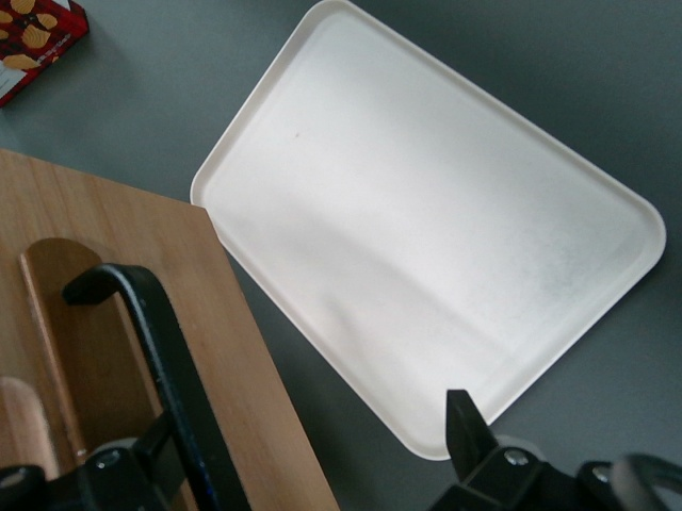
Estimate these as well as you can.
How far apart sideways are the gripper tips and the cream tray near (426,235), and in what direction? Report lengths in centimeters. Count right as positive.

+8.0

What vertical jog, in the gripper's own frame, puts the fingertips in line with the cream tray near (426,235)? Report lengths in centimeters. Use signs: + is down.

-4.4

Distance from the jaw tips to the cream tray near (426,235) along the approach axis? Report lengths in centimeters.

21.6

